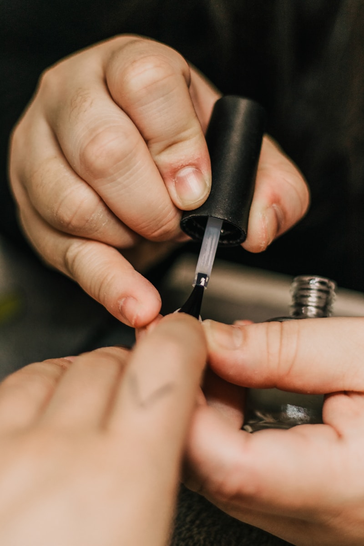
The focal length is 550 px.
Prompt: Is the separation between the nail polish bottle seen at <281, 401> and the camera under 30 cm? (yes/no)
Response: yes

Prompt: Quick one: depth of the nail polish brush? Reply in plain English.
Response: The nail polish brush appears at a camera distance of 18.0 cm.

Prompt: Checking: how far is the nail polish brush seen at <226, 186> from the spot at pixel <189, 134>? Reply in plain English.
Response: Taking depth into account, the nail polish brush seen at <226, 186> and the spot at pixel <189, 134> are 2.2 cm apart.

Prompt: What's the z-distance of the spot at pixel <79, 245> from the camera? Reply in plain English.
Response: The spot at pixel <79, 245> lies at roughly 20.5 cm from the camera.

